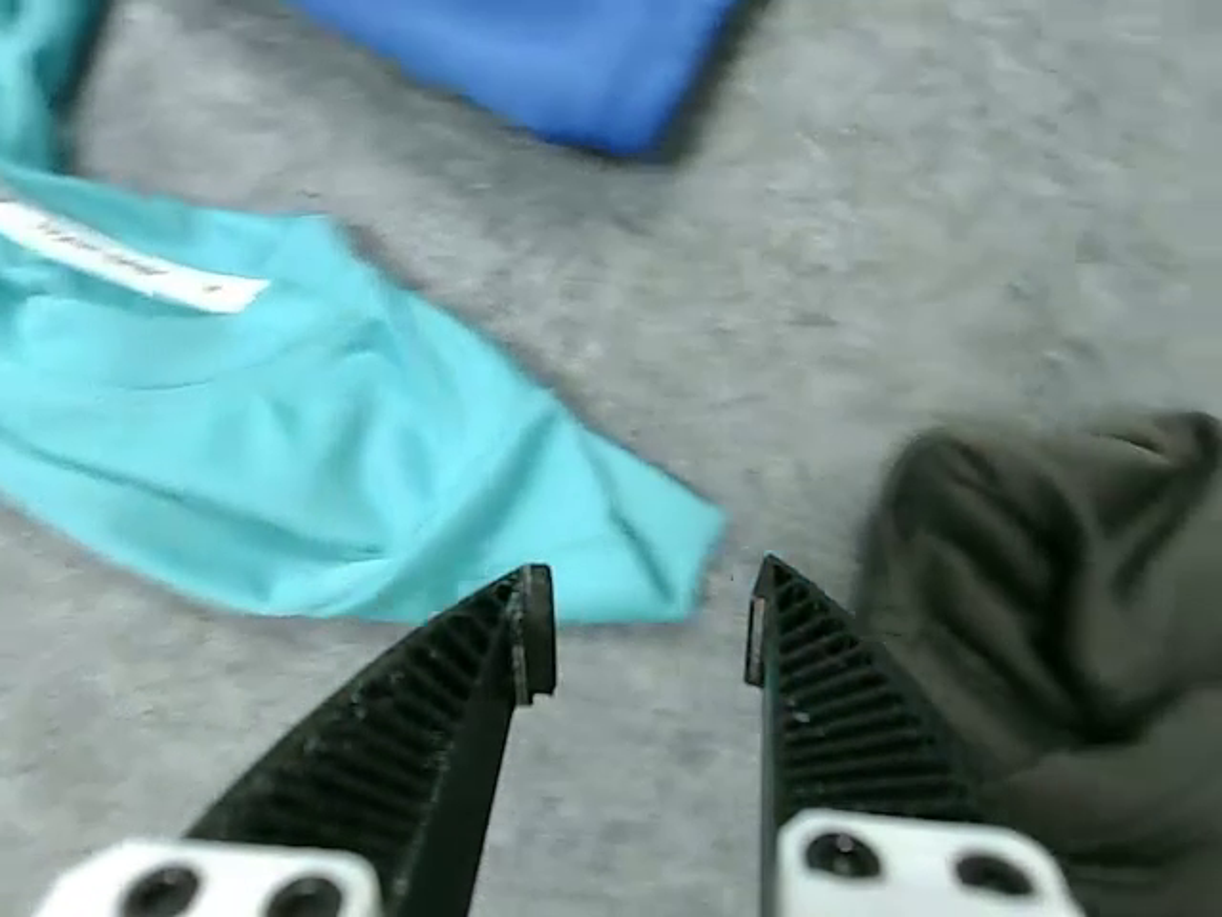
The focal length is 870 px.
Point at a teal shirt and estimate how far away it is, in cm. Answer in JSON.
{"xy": [327, 461], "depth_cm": 20.4}
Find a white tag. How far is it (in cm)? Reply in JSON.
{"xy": [134, 264], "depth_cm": 21.1}
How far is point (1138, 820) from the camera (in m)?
0.205
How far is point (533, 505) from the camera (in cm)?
20.8
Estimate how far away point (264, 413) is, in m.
0.202
